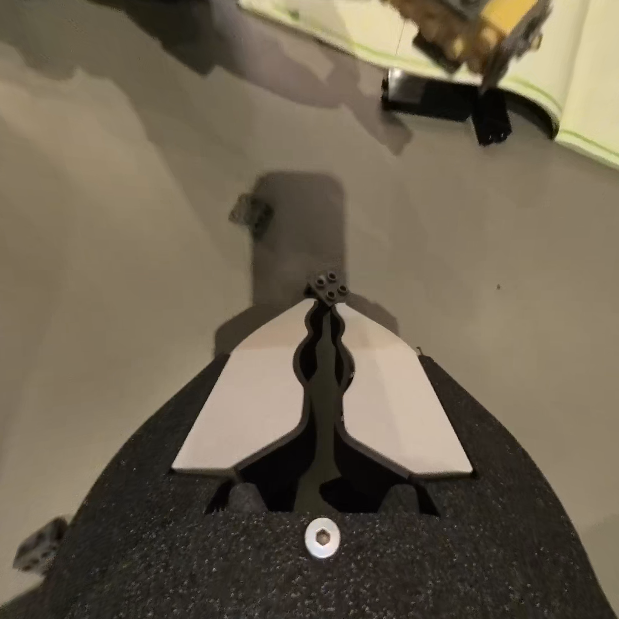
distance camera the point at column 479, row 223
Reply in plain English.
In this image, the depth of the point at column 479, row 223 is roughly 17.3cm.
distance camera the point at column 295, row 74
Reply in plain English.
In this image, the depth of the point at column 295, row 74 is roughly 16.9cm.
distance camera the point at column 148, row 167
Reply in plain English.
In this image, the depth of the point at column 148, row 167 is roughly 15.7cm.
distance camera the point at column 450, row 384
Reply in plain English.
In this image, the depth of the point at column 450, row 384 is roughly 8.2cm.
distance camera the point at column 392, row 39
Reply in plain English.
In this image, the depth of the point at column 392, row 39 is roughly 17.4cm.
